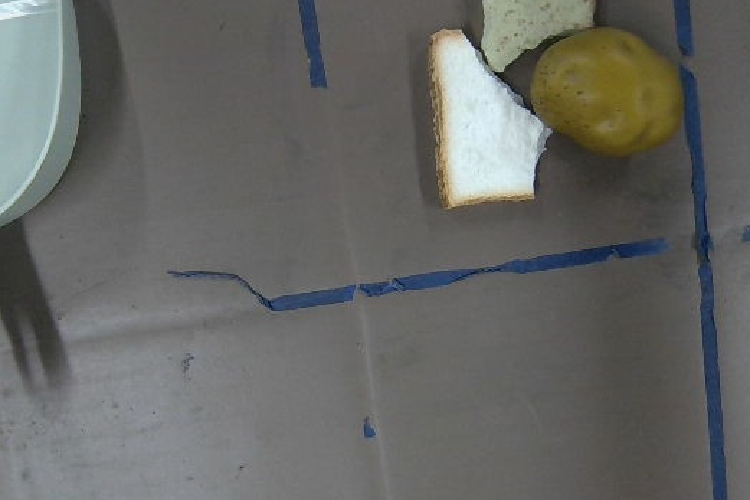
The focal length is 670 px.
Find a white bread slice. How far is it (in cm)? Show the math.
Location: (490, 139)
Edges: (434, 120), (532, 112)
Apparent span = √((532 - 434)² + (120 - 112)²) = 98 px
Physical span ≈ 6.1 cm
Distance = focal length × physical span / apparent span = 670 × 6.1 / 98 = 41.7 cm
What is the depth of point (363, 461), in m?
0.467
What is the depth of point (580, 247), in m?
0.447
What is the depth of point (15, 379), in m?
0.459
